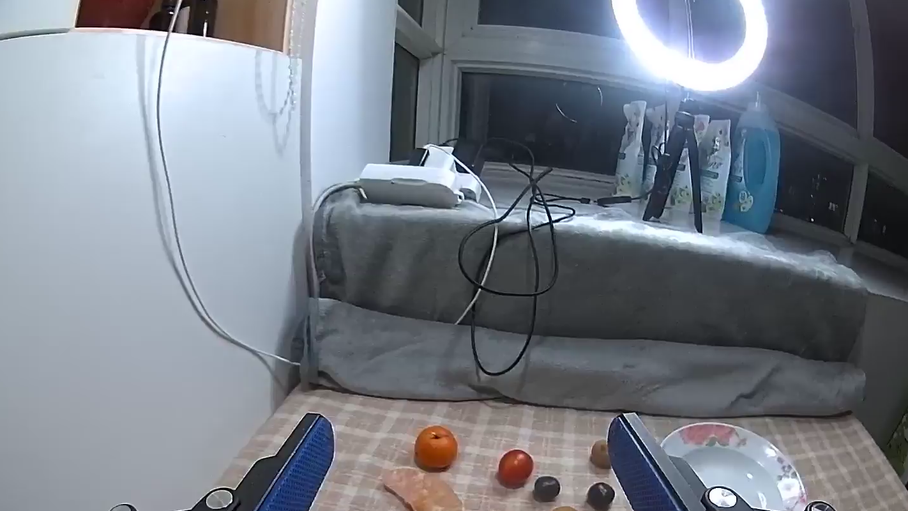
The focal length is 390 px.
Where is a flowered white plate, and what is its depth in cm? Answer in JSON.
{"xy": [735, 458], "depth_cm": 33.2}
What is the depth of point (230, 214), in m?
0.32
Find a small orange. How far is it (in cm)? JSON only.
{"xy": [437, 444], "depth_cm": 34.6}
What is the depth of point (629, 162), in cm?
74.4
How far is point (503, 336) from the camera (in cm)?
45.5
